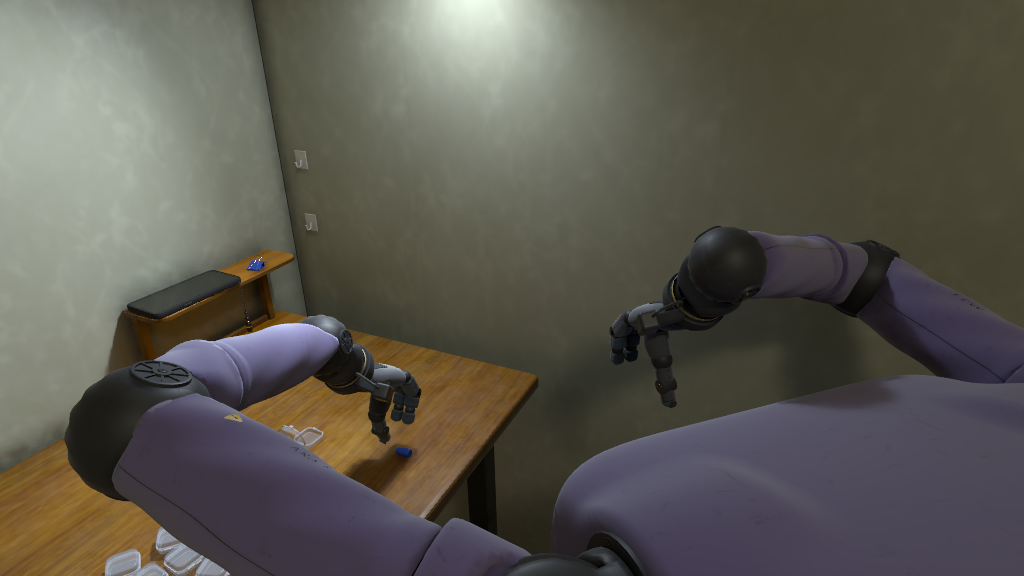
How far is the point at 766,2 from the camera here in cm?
78.4

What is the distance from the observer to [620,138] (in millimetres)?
933

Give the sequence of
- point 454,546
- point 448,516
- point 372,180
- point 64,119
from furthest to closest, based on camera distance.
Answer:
point 448,516, point 372,180, point 64,119, point 454,546

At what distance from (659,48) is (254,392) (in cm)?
68.4

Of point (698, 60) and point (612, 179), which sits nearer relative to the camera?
point (698, 60)

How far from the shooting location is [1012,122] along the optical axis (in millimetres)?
724

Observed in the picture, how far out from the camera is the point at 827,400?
1.658 feet

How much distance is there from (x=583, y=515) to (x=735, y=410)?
2.280 ft

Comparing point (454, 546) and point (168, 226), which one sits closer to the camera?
point (454, 546)

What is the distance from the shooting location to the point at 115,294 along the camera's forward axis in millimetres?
992

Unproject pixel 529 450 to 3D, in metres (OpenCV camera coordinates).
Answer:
(0.036, 0.333, 1.265)

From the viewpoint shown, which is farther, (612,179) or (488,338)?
(488,338)

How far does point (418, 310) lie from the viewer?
1249mm

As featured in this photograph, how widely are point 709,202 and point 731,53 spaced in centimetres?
20.7

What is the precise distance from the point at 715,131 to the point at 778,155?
91mm

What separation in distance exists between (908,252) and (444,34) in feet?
2.468

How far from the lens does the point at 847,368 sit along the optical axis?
36.16 inches

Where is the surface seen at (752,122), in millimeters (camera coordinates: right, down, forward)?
(330, -227, 845)

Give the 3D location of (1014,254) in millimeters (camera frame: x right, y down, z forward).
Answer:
(630, -42, 773)

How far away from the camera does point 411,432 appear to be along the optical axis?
940mm

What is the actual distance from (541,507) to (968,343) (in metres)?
0.910

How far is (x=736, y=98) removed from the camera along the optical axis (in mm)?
842

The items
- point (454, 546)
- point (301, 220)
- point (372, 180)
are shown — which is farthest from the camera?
point (301, 220)
